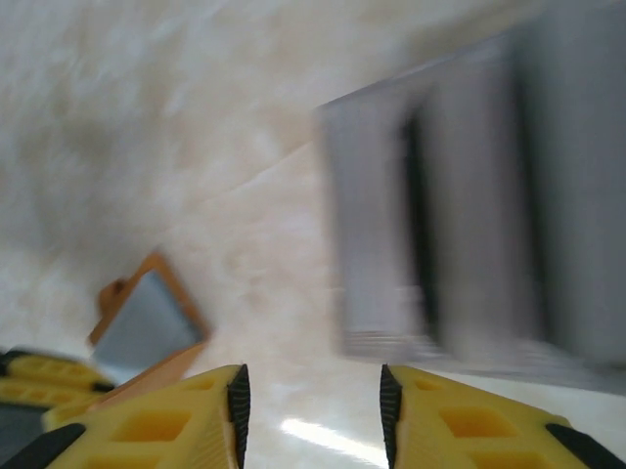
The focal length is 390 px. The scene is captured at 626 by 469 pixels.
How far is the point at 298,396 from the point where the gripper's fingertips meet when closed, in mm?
137

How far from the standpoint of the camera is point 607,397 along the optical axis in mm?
147

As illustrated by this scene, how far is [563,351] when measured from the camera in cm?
9.1

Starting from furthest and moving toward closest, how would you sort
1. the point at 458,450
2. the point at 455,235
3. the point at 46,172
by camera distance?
the point at 46,172 > the point at 455,235 > the point at 458,450

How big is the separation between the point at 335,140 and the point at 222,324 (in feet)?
0.51

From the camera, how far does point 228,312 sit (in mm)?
245

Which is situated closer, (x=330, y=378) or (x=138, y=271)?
(x=330, y=378)

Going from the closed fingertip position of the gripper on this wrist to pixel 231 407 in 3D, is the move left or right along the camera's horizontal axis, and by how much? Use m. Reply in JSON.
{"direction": "left", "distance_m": 0.018}

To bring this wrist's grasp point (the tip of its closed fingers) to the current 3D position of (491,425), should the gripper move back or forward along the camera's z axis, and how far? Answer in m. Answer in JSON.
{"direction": "back", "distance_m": 0.024}

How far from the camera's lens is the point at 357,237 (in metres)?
0.14

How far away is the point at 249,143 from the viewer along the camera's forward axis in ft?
0.77

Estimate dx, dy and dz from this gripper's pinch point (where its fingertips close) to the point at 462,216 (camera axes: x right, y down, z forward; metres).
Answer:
(0.042, -0.042, 0.016)

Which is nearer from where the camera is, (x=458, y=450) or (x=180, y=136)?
(x=458, y=450)

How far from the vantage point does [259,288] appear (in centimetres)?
23.2

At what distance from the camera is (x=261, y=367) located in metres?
0.23

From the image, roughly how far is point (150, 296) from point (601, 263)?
0.843 ft

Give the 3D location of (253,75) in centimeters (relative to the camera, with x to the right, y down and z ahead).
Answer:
(-3.6, -9.9, 23.3)

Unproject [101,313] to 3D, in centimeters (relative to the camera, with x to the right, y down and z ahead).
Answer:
(-16.6, 5.8, 29.8)

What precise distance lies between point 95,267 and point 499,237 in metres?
0.32

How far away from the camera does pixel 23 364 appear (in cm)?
22.4

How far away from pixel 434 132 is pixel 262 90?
0.477 ft

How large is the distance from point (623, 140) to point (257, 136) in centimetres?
18.5

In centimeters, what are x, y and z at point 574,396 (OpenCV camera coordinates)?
(10.5, 6.3, 15.2)

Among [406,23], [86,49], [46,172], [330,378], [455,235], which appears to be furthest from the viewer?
[46,172]

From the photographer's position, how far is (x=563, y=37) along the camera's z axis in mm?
88

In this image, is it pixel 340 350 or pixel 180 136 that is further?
pixel 180 136

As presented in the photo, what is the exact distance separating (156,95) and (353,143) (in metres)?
0.20
